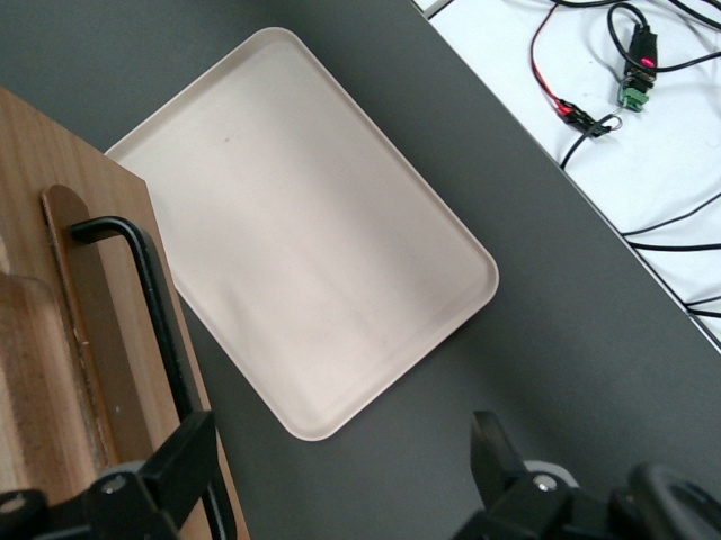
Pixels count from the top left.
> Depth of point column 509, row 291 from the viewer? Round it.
That's 46 cm.
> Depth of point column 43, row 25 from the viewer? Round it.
That's 50 cm.
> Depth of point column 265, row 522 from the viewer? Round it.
That's 44 cm.
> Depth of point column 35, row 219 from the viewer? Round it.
That's 18 cm.
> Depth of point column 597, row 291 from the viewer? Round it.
That's 46 cm.
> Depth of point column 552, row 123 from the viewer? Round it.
That's 48 cm.
